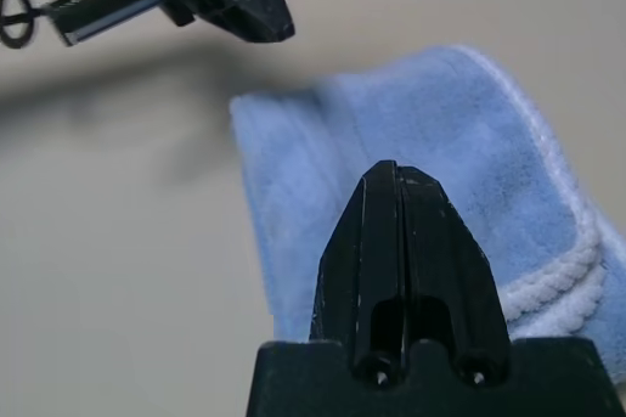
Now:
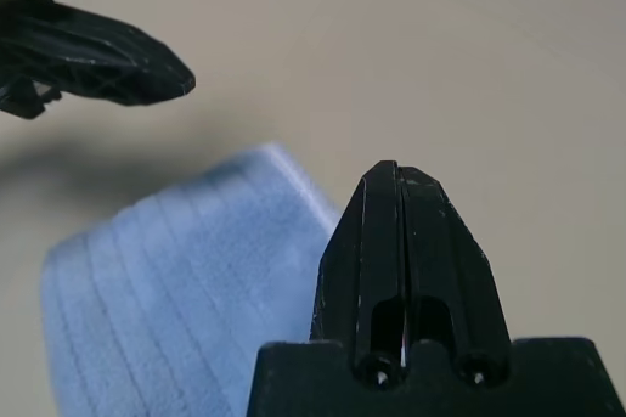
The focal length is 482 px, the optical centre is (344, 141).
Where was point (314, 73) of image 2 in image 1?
[466, 11]
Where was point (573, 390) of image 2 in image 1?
on the gripper
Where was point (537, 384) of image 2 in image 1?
on the gripper
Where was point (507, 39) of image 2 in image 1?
out of view
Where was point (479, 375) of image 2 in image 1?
on the gripper
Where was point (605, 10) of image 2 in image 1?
out of view
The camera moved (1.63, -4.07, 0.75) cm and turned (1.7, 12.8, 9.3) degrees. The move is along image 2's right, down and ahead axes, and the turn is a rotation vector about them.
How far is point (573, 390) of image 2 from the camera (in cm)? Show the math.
Match in image 1: it moves with the camera, so can't triangulate
Depth ≈ 6.2 cm
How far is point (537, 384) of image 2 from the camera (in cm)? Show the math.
Match in image 1: it moves with the camera, so can't triangulate
Depth ≈ 6.3 cm
